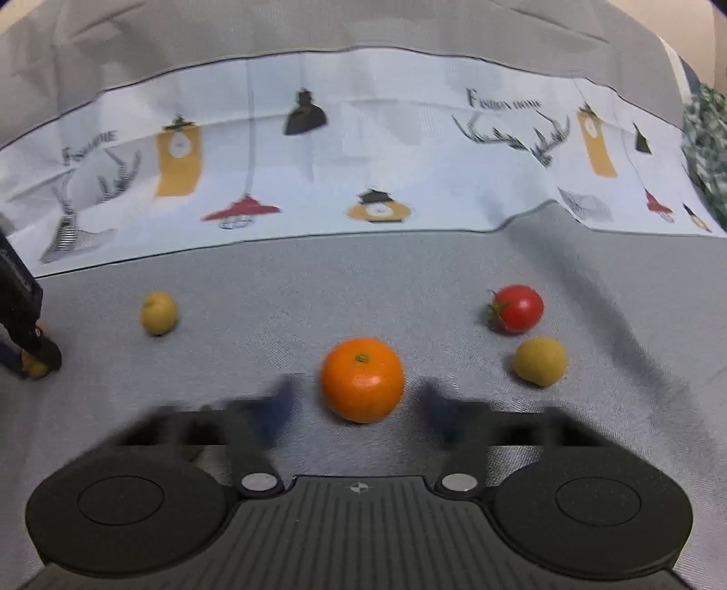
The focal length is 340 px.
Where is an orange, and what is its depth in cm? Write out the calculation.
Pixel: (361, 380)
Endpoints: (319, 380), (405, 380)
Size in pixels = 405 − 319 = 86 px
True size ≈ 3.8 cm
Distance = focal length × true size / size in pixels = 340 × 3.8 / 86 = 15.0 cm
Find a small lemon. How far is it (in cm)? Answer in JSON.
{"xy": [158, 312], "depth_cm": 18.7}
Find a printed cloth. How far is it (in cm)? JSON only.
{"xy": [363, 150], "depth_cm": 38.0}
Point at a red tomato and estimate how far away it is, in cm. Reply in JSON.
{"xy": [519, 307], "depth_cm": 18.4}
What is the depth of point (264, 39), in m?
0.330
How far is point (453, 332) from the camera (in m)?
0.194
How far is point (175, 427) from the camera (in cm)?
7.3
